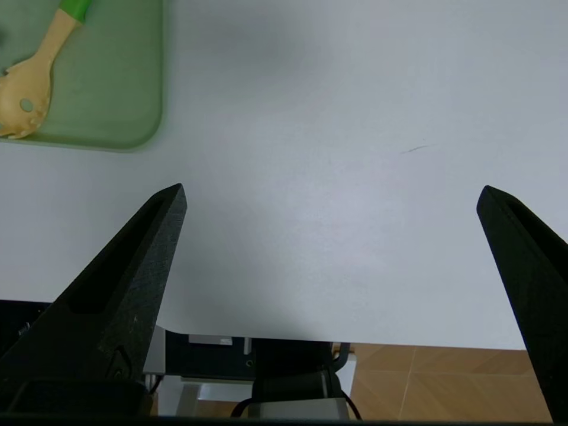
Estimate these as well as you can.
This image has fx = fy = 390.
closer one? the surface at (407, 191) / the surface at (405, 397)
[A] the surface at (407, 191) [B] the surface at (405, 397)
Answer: [A]
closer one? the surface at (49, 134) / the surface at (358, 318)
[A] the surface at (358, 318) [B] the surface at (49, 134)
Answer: [B]
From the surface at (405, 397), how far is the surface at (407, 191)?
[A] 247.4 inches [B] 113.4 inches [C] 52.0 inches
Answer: [C]
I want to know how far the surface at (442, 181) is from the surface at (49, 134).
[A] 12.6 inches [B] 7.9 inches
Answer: [A]
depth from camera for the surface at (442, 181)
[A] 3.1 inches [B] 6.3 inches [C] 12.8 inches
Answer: [C]
